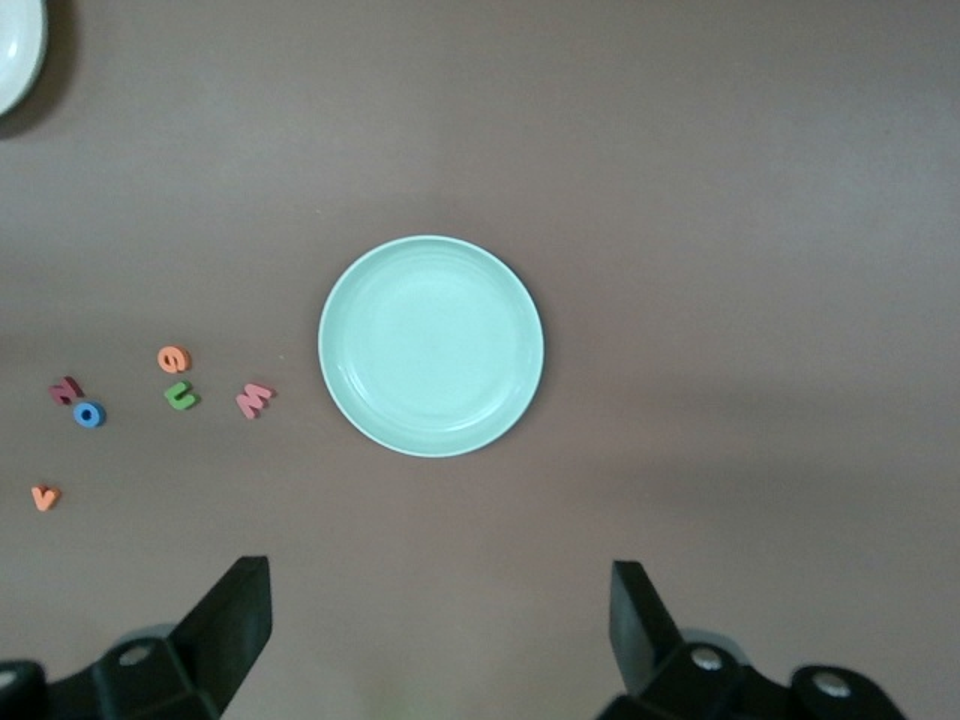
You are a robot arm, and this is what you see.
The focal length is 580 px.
Wrist camera view: which way, up or down, to aim the gripper at the blue plate seen at x=431, y=333?
up

how far forward along the gripper's pointing direction is the blue plate seen at x=431, y=333 relative to the finger tips
about 0.372 meters

How far left or right should I steer the arm to line up with the blue plate seen at x=431, y=333?
0.033 meters left

